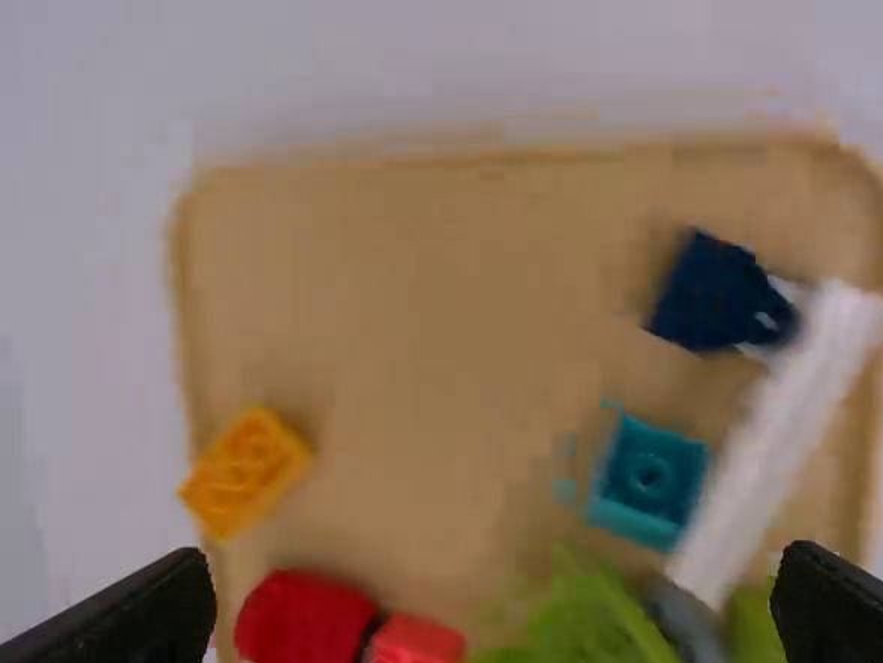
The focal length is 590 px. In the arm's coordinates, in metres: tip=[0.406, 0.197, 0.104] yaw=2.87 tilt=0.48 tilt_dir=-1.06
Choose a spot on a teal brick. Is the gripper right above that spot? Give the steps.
Teal brick: pixel (649, 480)
Going straight down, the gripper lands at: (605, 432)
Gap right in the picture ~ 0.014 m
Gap up in the picture ~ -0.015 m
Picture right, in the arm's axes = (cos(yaw), sin(yaw)) = (cos(2.87), sin(2.87)) = (-0.963, 0.268)
Picture up, in the arm's axes = (-sin(yaw), cos(yaw)) = (-0.268, -0.963)
Move = gap right * picture right + gap up * picture up = 0.014 * (-0.963, 0.268) + (-0.015) * (-0.268, -0.963) = (-0.009, 0.018) m
Goal = tip + move = (0.406, 0.197) + (-0.009, 0.018) = (0.397, 0.215) m
Length of the move = sqrt((-0.009)**2 + 0.018**2) = 0.02012 m
Lined up (within 0.02 m)? 0.02012 >= 0.02, so no
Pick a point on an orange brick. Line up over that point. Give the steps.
Orange brick: pixel (246, 473)
Going straight down, the gripper lands at: (605, 432)
Gap right in the picture ~ -0.151 m
Gap up in the picture ~ -0.029 m
Picture right, in the arm's axes = (cos(yaw), sin(yaw)) = (cos(2.87), sin(2.87)) = (-0.963, 0.268)
Picture up, in the arm's axes = (-sin(yaw), cos(yaw)) = (-0.268, -0.963)
Move = gap right * picture right + gap up * picture up = -0.151 * (-0.963, 0.268) + (-0.029) * (-0.268, -0.963) = (0.153, -0.013) m
Goal = tip + move = (0.406, 0.197) + (0.153, -0.013) = (0.559, 0.184) m
Length of the move = sqrt(0.153**2 + (-0.013)**2) = 0.154 m
Lined up before the move (within 0.02 m)? 0.154 >= 0.02, so no
